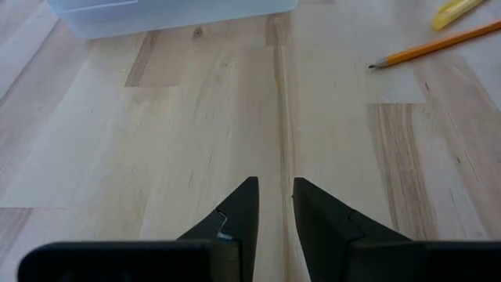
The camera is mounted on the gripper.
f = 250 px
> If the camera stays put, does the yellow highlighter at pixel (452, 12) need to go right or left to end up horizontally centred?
left
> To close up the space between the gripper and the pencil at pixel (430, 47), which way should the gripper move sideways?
right
